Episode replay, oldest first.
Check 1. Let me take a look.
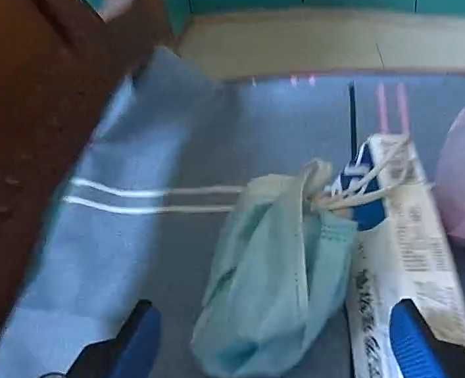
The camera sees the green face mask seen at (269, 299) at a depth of 130 mm.
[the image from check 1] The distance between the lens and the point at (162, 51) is 268 mm.
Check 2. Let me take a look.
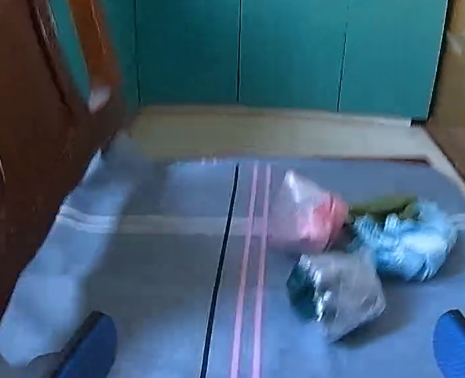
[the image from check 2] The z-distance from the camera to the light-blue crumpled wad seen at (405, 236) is 304 mm.
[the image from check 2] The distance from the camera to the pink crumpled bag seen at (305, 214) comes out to 299 mm.
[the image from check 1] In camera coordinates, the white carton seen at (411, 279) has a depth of 131 mm.
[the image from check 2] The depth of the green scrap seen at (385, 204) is 377 mm.
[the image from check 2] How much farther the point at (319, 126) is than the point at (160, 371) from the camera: 1368 mm.
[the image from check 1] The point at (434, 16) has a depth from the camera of 1272 mm.
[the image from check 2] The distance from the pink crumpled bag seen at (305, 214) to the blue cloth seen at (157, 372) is 156 mm.
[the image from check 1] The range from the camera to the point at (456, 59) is 1118 mm.
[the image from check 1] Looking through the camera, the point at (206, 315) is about 135 mm away.
